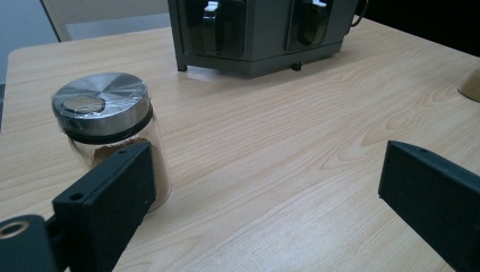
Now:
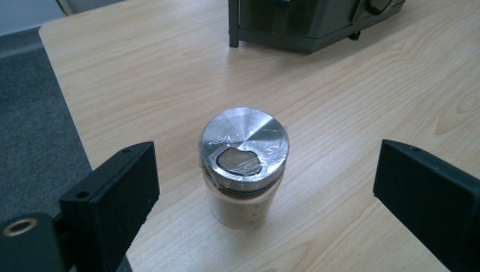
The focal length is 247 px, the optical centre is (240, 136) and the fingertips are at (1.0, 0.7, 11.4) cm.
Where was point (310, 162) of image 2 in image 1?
[224, 162]
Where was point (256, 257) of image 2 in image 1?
[134, 248]
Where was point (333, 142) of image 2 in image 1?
[253, 146]
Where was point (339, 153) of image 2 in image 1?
[256, 156]
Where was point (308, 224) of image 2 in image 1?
[204, 219]
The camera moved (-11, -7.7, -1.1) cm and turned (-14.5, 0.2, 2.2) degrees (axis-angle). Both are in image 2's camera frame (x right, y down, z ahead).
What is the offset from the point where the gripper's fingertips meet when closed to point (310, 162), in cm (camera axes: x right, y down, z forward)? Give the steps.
Match in image 1: (224, 162)
Lens distortion: small
Without the rotation = (224, 162) rotated by (14.5, -0.2, -2.2) degrees = (223, 100)
Disparity in x = 223 − 310 = -87 px
Pixels from centre = 223 − 240 = -17 px
Depth = (focal length × move right − pixels from centre × move ahead) / disparity = (247 × (-11) − (-17) × (-1.1)) / (-87) = (-2717 − 18.7) / (-87) = -2735.7 / (-87) = 31.4 cm
Right of the camera = (x − centre x) × depth / focal length = (310 − 240) × 31.4 / 247 = 8.9 cm
Down from the camera = (y − centre y) × depth / focal length = (162 − 136) × 31.4 / 247 = 3.3 cm
Offset = (right, down, depth) − fingertips = (8.9, 3.3, 31.4) − (1.0, 0.7, 11.4) = (7.9, 2.6, 20.0) cm
Between the fingers? no
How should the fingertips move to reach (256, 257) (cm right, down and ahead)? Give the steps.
Match in image 1: (134, 248)
Lens distortion: small
Without the rotation = (134, 248) rotated by (14.5, -0.2, -2.2) degrees = (144, 183)
Disparity in x = 144 − 256 = -112 px
Pixels from centre = 144 − 240 = -96 px
Depth = (focal length × move right − pixels from centre × move ahead) / disparity = (247 × (-11) − (-96) × (-1.1)) / (-112) = (-2717 − 105.6) / (-112) = -2822.6 / (-112) = 25.2 cm
Right of the camera = (x − centre x) × depth / focal length = (256 − 240) × 25.2 / 247 = 1.6 cm
Down from the camera = (y − centre y) × depth / focal length = (257 − 136) × 25.2 / 247 = 12.3 cm
Offset = (right, down, depth) − fingertips = (1.6, 12.3, 25.2) − (1.0, 0.7, 11.4) = (0.6, 11.6, 13.8) cm
Between the fingers? no
